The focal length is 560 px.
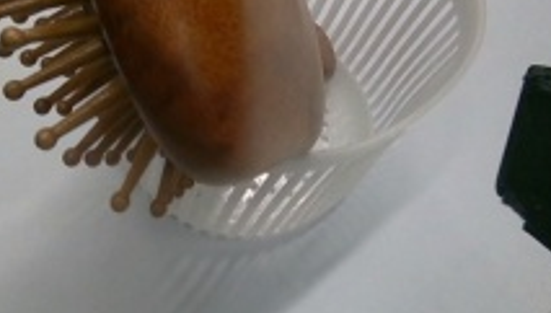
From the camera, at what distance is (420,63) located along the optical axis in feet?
0.776

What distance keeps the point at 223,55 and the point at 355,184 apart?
7.88 inches

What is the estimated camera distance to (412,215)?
0.276 m

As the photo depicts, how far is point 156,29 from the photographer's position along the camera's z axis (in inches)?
2.42

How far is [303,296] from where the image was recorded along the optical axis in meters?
0.241

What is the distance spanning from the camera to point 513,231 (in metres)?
0.288

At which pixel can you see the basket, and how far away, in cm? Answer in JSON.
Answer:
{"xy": [389, 21], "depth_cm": 25.5}

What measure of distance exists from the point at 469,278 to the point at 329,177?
0.108 m

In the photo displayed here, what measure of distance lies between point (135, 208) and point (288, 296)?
74mm

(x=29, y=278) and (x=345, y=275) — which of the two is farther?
(x=345, y=275)

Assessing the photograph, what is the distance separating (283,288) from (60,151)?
0.370 feet

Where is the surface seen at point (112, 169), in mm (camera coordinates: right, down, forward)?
(-72, 6, 240)

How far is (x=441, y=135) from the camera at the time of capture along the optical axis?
0.304 m

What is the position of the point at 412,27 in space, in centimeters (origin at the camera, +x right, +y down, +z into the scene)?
(5.6, -5.4, 24.4)

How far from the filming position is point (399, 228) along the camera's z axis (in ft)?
0.887

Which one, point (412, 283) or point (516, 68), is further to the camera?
point (516, 68)

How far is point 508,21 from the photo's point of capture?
1.189ft

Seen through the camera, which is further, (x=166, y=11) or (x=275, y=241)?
(x=275, y=241)
